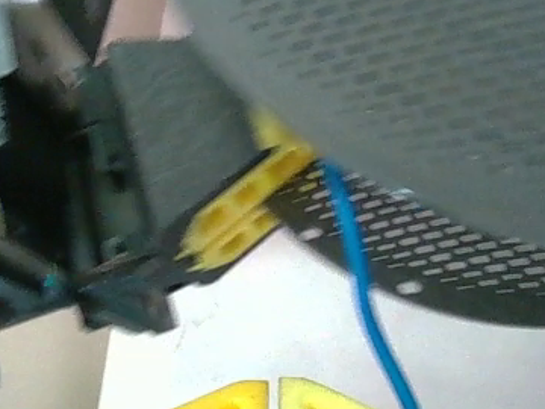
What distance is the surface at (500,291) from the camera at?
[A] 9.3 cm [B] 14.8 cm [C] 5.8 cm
[B] 14.8 cm
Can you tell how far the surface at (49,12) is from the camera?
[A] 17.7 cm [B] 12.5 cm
[A] 17.7 cm
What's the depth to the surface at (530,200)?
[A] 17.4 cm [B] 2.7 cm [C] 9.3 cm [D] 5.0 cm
[C] 9.3 cm
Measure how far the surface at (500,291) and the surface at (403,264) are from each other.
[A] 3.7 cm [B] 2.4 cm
[B] 2.4 cm
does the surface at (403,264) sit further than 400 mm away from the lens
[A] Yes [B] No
[B] No
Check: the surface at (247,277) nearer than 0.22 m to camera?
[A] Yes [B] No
[B] No
